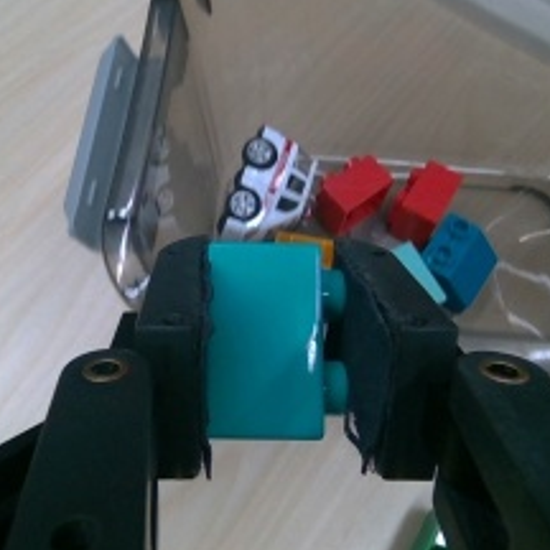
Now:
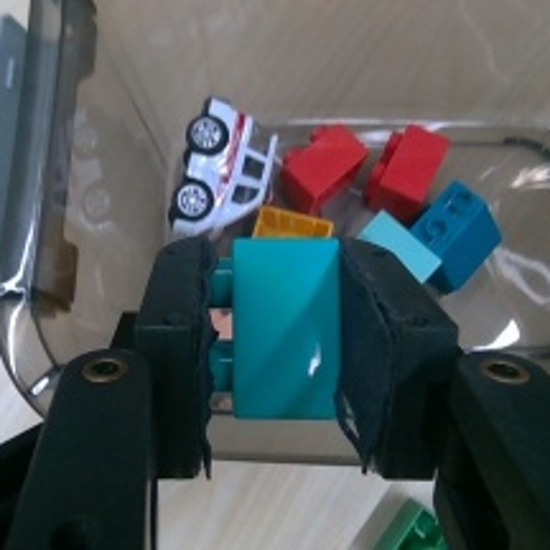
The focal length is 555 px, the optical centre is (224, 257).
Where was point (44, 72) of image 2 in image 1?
[151, 73]
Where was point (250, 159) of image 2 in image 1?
[294, 177]
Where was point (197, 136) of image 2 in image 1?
[251, 153]
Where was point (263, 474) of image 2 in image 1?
[284, 457]
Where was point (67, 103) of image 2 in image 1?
[164, 99]
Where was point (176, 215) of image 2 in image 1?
[229, 215]
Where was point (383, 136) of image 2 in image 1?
[407, 173]
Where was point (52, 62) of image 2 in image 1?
[157, 67]
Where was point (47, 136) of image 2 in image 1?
[151, 117]
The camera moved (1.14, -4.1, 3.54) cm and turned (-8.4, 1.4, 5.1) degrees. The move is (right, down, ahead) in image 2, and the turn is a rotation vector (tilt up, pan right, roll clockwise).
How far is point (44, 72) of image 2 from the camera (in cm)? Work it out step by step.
Match in image 1: (151, 73)
Lens distortion: small
With the camera's turn undone = (151, 73) rotated by (8.4, -1.4, -5.1) degrees = (111, -15)
Parallax in y = -15 - 72 = -87 px
Pixels from centre = -15 - 257 = -272 px
Depth = (focal length * move down - pixels from centre * move ahead) / parallax = (555 * (-4.1) - (-272) * 3.54) / (-87) = (-2275.5 - (-962.88)) / (-87) = -1312.62 / (-87) = 15.1 cm
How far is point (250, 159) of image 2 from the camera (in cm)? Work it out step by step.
Match in image 1: (294, 177)
Lens distortion: small
With the camera's turn undone = (294, 177) rotated by (8.4, -1.4, -5.1) degrees = (271, 86)
Parallax in y = 86 - 159 = -73 px
Pixels from centre = 86 - 257 = -171 px
Depth = (focal length * move down - pixels from centre * move ahead) / parallax = (555 * (-4.1) - (-171) * 3.54) / (-73) = (-2275.5 - (-605.34)) / (-73) = -1670.16 / (-73) = 22.9 cm
